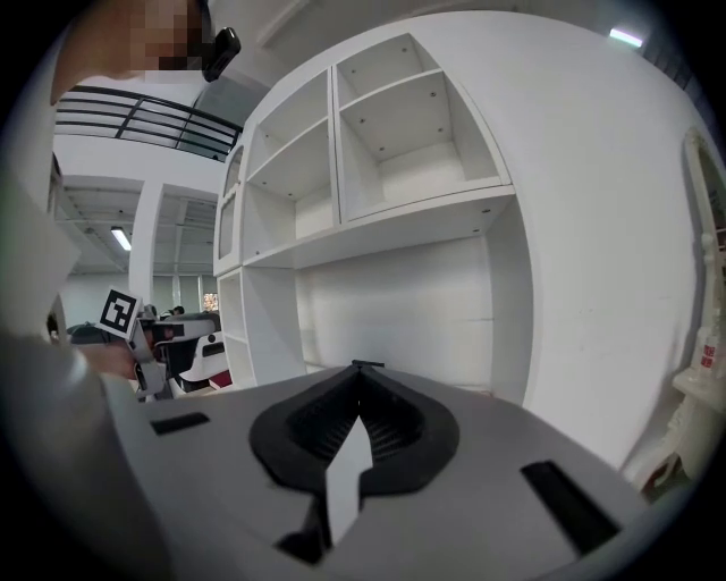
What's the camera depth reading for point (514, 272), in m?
about 0.237m

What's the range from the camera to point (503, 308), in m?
about 0.311m

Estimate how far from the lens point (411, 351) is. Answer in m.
about 0.523m

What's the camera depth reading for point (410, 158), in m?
about 0.467m

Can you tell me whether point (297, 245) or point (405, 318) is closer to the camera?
point (297, 245)

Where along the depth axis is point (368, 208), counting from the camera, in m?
about 0.280m

